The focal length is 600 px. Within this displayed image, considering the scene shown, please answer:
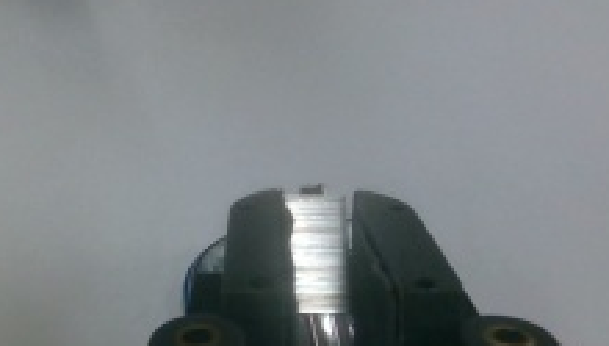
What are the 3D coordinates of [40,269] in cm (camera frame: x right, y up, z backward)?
(-7.5, -2.8, -16.5)

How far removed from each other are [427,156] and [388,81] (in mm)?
33

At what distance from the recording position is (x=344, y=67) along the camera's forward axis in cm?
21.3

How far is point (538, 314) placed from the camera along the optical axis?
0.164 metres

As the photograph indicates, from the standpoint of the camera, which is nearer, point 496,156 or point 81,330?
point 81,330

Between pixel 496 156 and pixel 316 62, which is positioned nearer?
pixel 496 156

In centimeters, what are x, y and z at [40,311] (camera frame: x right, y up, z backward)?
(-7.2, -3.8, -15.8)

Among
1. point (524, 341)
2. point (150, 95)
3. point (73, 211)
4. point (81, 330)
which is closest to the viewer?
point (524, 341)

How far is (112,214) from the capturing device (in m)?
0.176

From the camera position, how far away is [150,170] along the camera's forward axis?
185 millimetres

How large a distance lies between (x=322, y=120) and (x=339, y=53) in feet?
0.102

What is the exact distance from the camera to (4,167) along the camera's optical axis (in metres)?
0.184

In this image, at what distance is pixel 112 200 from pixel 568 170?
140 mm

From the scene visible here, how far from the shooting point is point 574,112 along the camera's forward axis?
20.5 cm

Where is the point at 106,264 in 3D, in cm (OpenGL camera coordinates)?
(-5.6, -2.6, -16.7)

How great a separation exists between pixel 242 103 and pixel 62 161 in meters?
0.061

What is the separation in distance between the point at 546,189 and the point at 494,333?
12.8 centimetres

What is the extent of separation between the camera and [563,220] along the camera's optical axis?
0.594ft

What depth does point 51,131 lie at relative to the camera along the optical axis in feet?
0.632

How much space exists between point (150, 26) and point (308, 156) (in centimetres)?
8.2

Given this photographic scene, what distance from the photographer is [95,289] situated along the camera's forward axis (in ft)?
0.532

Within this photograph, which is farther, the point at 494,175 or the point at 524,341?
the point at 494,175

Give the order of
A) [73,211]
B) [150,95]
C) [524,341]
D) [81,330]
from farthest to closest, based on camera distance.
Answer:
[150,95], [73,211], [81,330], [524,341]
